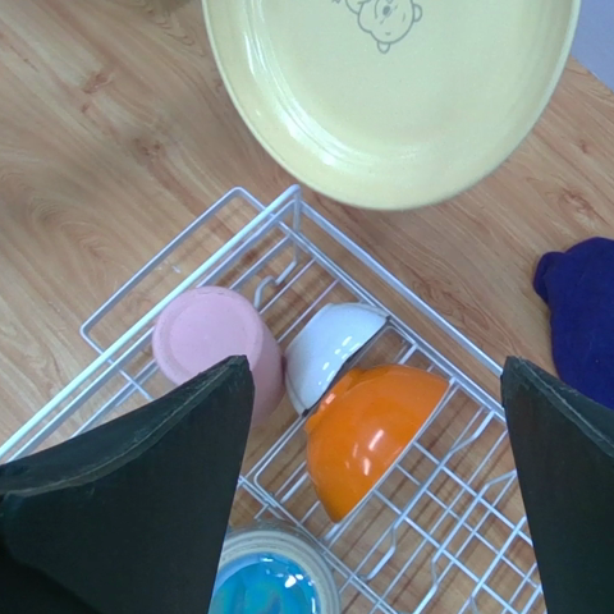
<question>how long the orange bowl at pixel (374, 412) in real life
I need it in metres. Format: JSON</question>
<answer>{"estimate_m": 0.094}</answer>
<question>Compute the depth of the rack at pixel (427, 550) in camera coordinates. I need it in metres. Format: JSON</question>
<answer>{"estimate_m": 0.447}</answer>
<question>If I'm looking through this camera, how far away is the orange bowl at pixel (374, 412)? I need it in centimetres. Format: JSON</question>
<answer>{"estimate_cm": 32.8}</answer>
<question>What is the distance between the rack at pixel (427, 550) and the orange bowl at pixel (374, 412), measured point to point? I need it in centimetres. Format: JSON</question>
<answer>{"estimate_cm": 18.6}</answer>
